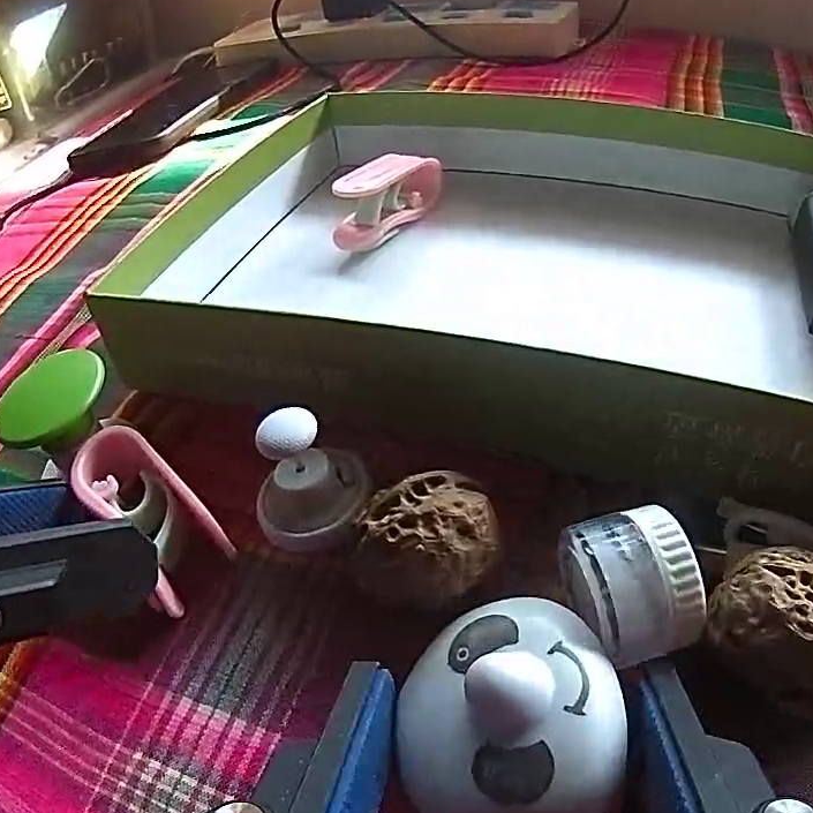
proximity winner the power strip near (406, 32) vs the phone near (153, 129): phone
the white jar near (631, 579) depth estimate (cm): 11.5
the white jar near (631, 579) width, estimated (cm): 2.2
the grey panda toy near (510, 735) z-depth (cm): 10.2
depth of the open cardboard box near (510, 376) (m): 0.143
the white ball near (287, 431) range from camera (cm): 13.1
